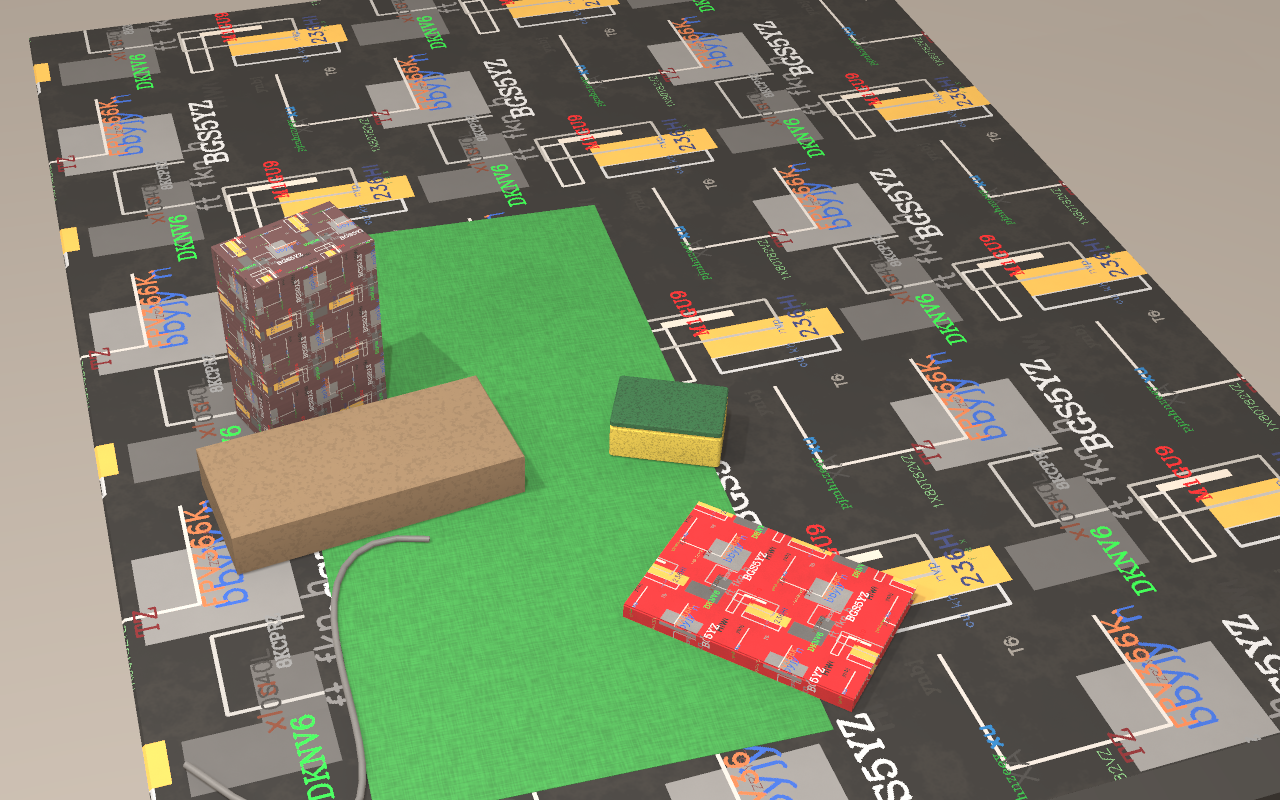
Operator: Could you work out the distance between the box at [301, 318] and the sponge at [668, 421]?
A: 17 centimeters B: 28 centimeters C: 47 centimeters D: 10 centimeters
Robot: B: 28 centimeters
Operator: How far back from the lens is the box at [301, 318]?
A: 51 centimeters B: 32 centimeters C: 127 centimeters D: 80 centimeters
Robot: C: 127 centimeters
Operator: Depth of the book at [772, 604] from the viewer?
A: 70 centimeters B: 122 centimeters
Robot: B: 122 centimeters
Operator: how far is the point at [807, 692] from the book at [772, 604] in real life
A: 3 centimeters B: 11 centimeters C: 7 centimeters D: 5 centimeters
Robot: C: 7 centimeters
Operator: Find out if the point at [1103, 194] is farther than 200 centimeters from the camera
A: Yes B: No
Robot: A: Yes
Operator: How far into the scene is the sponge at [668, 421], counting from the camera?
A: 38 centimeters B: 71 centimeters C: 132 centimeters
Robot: C: 132 centimeters
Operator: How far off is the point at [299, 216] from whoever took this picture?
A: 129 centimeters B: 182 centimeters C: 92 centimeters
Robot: A: 129 centimeters
